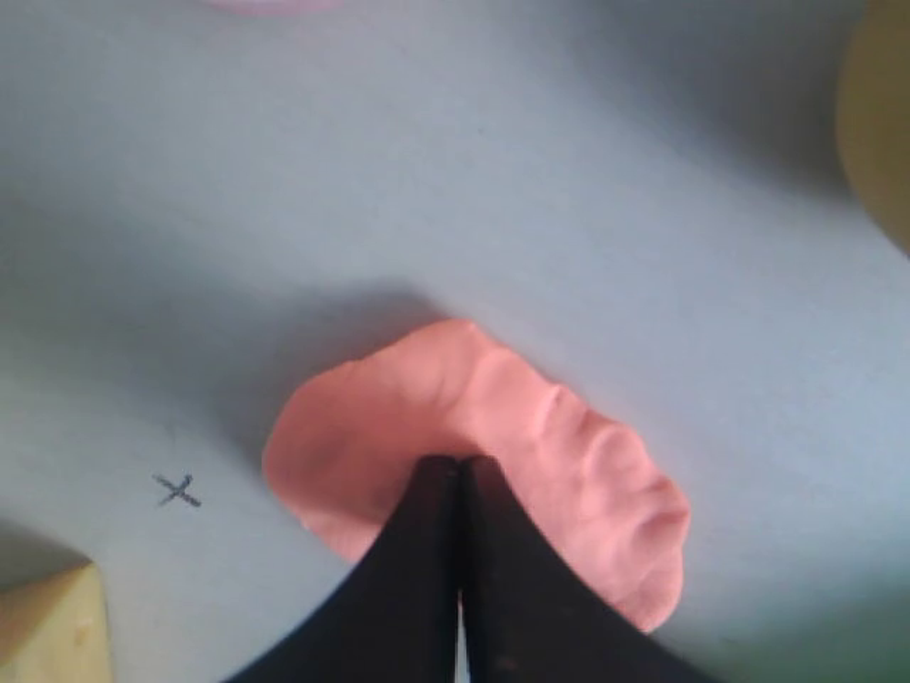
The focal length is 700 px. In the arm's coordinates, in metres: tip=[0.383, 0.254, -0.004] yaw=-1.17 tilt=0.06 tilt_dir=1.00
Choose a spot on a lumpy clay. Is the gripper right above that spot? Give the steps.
Lumpy clay: pixel (570, 456)
Going straight down, the gripper lands at: (462, 451)
Offset right in the image ≈ 0.020 m
Offset up in the image ≈ 0.004 m
Image right, in the arm's axes = (cos(yaw), sin(yaw)) = (cos(-1.17), sin(-1.17)) = (0.390, -0.921)
Image up, in the arm's axes = (-sin(yaw), cos(yaw)) = (0.921, 0.390)
Move = offset right × image right + offset up × image up = 0.020 × (0.390, -0.921) + 0.004 × (0.921, 0.390) = (0.011, -0.017) m
Goal = tip + move = (0.383, 0.254) + (0.011, -0.017) = (0.394, 0.237) m
Distance to move = √(0.011² + (-0.017)²) = 0.02025 m
Lined up (within 0.02 m)? 0.02025 ≥ 0.02, so no
